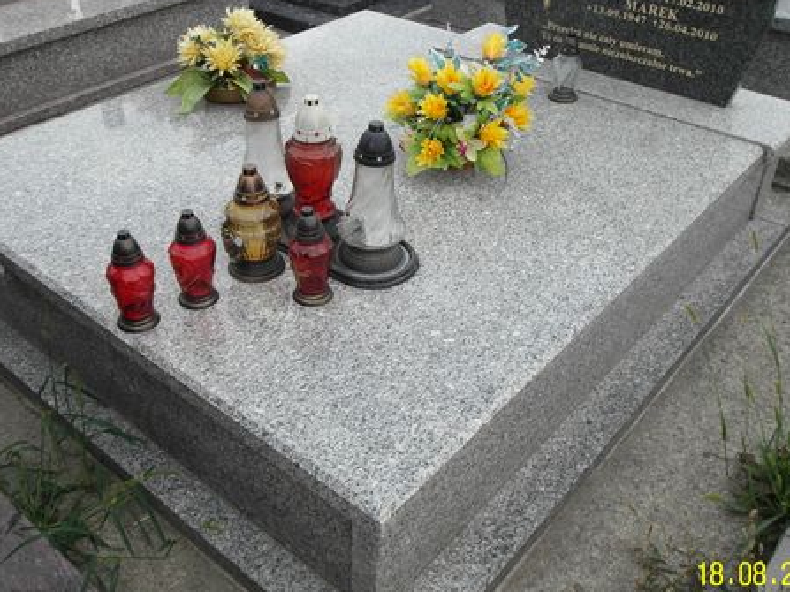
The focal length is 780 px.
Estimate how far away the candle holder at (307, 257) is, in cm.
172.0
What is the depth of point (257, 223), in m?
1.733
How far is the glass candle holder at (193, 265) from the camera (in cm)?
159.4
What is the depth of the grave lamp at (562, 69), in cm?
254.2
